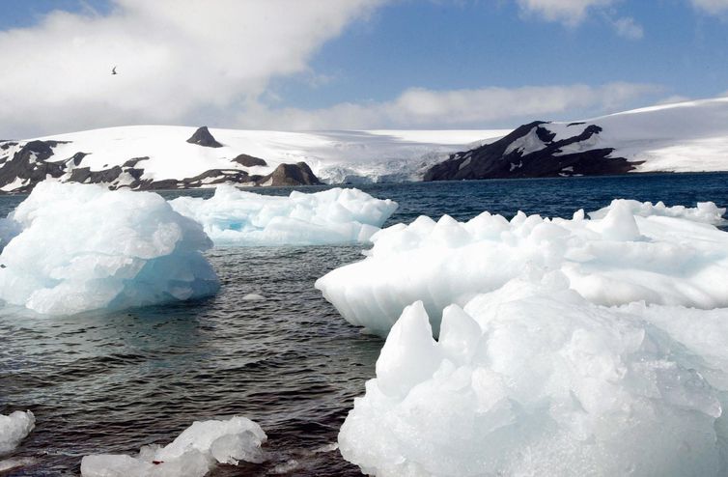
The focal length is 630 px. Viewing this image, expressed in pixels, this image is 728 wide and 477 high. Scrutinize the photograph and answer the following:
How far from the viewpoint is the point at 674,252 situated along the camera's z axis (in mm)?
7980

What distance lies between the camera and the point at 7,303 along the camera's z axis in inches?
513

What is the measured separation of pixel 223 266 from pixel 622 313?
14649 millimetres

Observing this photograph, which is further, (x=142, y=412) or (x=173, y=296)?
(x=173, y=296)

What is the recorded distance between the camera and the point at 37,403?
6996 mm

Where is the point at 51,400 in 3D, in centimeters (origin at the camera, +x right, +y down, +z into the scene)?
(-352, 182, 707)

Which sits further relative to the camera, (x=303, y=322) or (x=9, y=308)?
(x=9, y=308)

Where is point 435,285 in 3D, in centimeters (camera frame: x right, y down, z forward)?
(95, 62, 826)

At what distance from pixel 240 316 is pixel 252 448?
6220 mm

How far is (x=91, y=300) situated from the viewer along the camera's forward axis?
39.7ft

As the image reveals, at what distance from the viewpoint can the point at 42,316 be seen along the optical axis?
11.8m

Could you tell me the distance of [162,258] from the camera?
13.2 metres

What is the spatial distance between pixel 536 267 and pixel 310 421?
8.65ft

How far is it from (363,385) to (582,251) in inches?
130

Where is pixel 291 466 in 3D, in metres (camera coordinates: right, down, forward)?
(-0.59, 1.84, 5.05)

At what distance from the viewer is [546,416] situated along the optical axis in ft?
13.5

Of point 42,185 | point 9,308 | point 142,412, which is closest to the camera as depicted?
point 142,412

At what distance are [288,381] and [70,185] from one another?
13.7 m

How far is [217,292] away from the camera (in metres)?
14.1

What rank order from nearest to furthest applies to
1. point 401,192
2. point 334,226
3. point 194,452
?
point 194,452
point 334,226
point 401,192

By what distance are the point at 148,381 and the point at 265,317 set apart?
3.66 m

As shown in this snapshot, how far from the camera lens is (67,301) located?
39.0 feet

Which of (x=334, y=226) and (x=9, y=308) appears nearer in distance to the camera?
(x=9, y=308)
